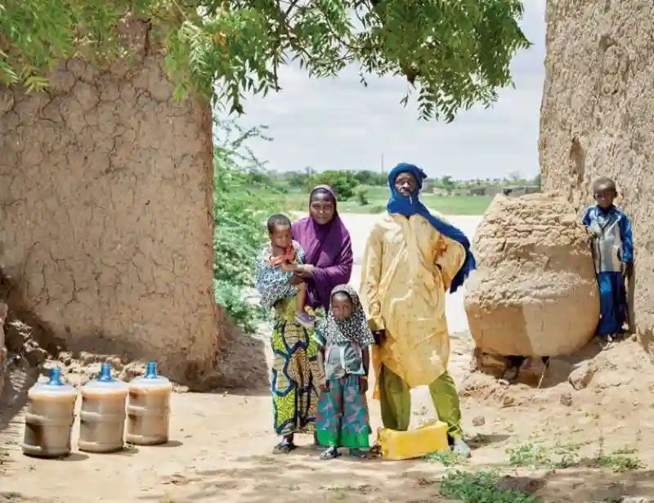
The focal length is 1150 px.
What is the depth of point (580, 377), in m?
8.008
